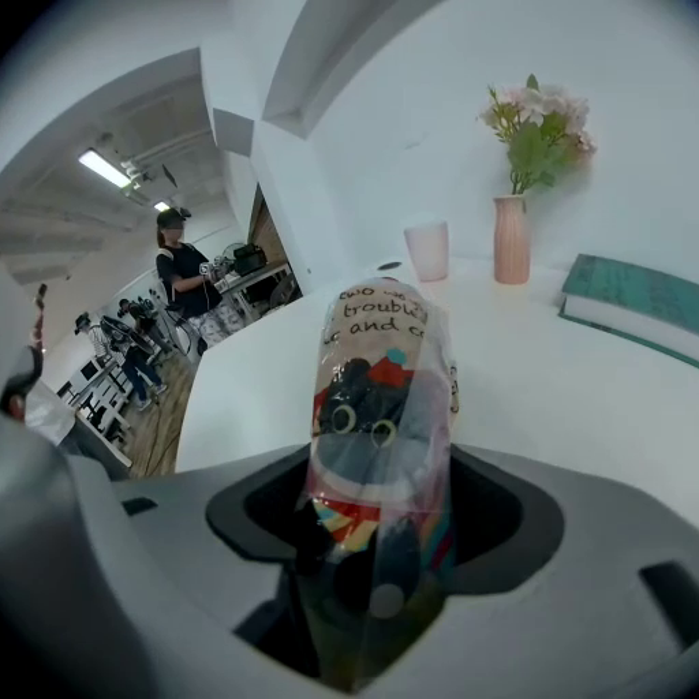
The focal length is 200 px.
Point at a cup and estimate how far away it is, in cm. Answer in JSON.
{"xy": [428, 251], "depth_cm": 33.0}
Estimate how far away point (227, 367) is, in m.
0.298
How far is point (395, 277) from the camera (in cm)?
43.7
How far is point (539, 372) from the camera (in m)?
0.147
